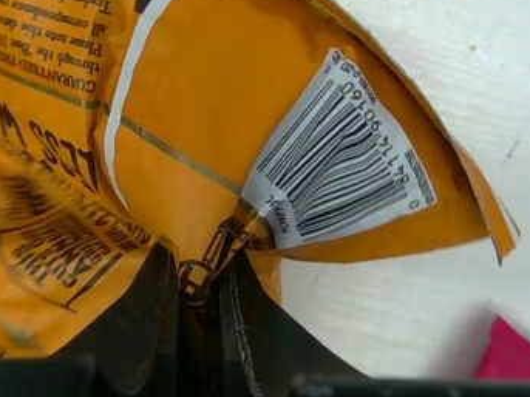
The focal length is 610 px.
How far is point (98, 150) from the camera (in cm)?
13.0
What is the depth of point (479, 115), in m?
0.204
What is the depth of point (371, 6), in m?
0.202
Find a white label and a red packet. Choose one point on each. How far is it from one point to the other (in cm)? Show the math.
White label: at (337, 173), depth: about 11.7 cm
Red packet: at (523, 356), depth: about 20.7 cm
Gap across the image: about 10.4 cm
Depth gap = 20.7 - 11.7 = 9.0 cm
Distance = sqrt(gap across the image^2 + depth gap^2) = sqrt(10.4^2 + 9.0^2) = 13.8 cm
